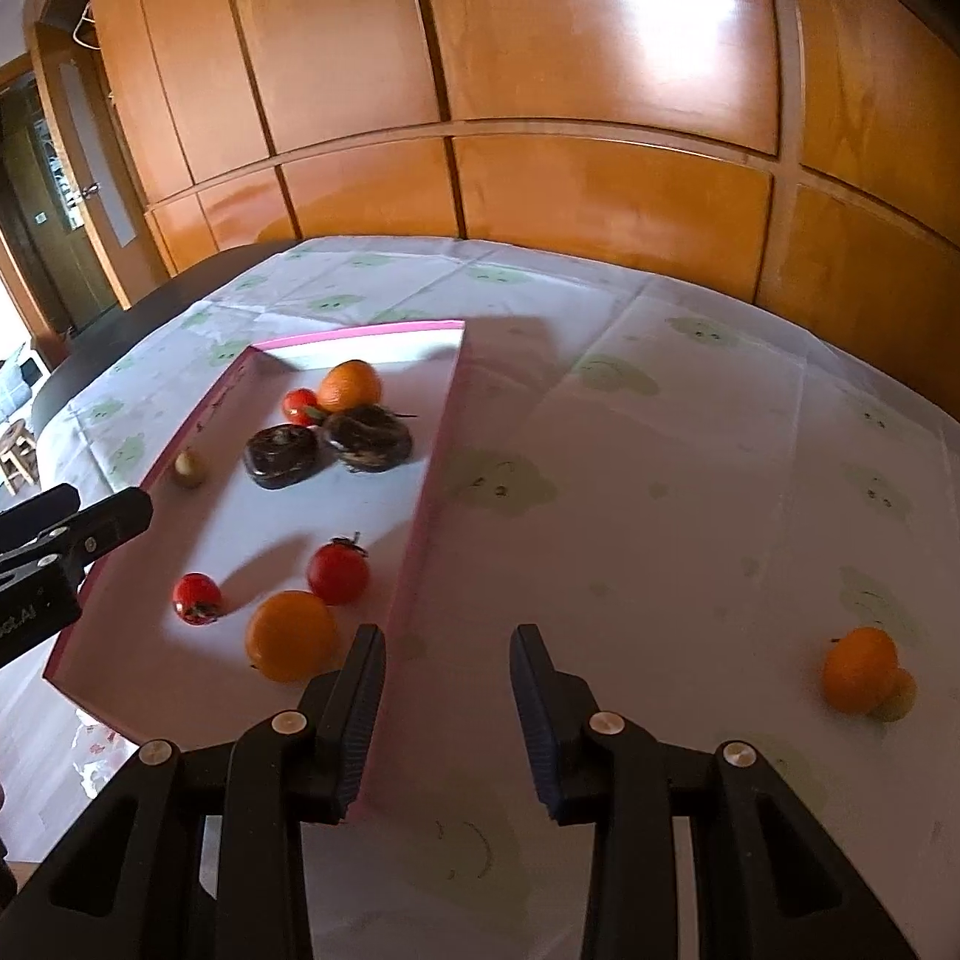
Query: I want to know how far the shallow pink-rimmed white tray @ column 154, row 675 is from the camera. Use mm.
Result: 188 mm
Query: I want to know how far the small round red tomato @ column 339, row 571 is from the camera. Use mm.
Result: 189 mm
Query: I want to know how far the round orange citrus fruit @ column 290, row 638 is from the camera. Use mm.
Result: 164 mm
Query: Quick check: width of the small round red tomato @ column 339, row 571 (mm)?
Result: 28 mm
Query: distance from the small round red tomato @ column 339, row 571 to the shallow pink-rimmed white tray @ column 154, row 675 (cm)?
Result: 11.9 cm
